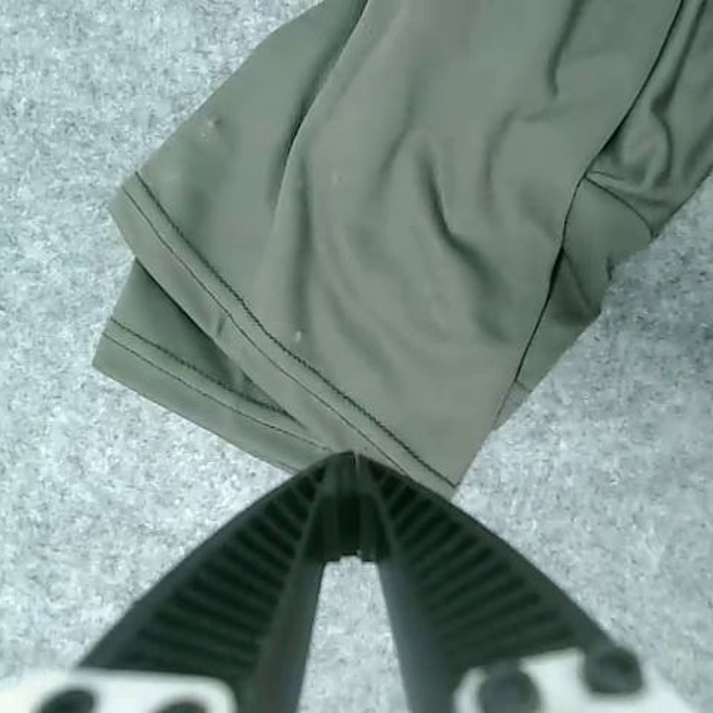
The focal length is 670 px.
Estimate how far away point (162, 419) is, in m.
0.256
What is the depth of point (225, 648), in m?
0.082
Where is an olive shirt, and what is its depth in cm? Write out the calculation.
Pixel: (376, 236)
Edges: (267, 39), (601, 300)
Apparent span = sqrt((601 - 267)^2 + (300 - 39)^2) = 424 px
Physical span: about 14.4 cm
Depth = focal length * physical span / apparent span = 670 * 14.4 / 424 = 22.8 cm
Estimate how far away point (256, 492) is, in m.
0.252
